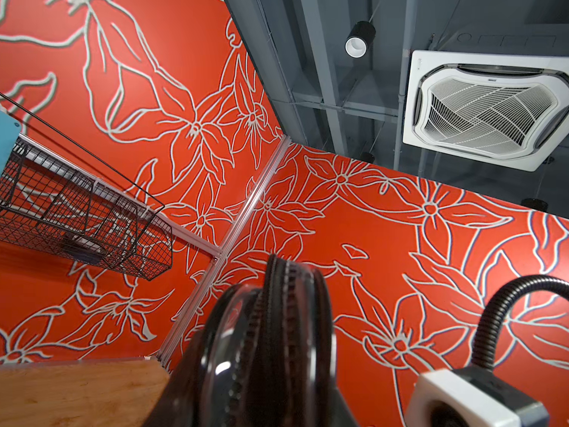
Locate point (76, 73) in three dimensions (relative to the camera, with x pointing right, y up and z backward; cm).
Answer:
(-38.8, 24.4, -42.4)

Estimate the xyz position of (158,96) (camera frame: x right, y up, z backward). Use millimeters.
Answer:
(-307, 267, -577)

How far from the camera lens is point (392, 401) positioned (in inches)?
27.79

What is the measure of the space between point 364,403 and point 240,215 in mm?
680

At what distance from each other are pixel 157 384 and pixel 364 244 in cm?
74.6

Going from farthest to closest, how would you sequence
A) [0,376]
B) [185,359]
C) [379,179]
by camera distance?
[379,179], [0,376], [185,359]

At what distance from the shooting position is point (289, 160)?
3.563ft

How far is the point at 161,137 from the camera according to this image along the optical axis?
622mm

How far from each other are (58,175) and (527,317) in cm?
108.9

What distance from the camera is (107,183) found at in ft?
1.789

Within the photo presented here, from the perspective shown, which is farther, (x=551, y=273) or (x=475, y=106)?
(x=475, y=106)

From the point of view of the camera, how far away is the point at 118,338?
73.4 cm

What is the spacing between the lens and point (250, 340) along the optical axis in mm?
77

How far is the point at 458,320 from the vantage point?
0.727 meters

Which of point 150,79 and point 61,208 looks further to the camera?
point 150,79

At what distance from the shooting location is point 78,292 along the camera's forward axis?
1.919ft

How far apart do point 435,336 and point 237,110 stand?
0.833 meters

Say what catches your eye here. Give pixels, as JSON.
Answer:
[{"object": "black-rimmed clear oval case", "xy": [267, 336]}]
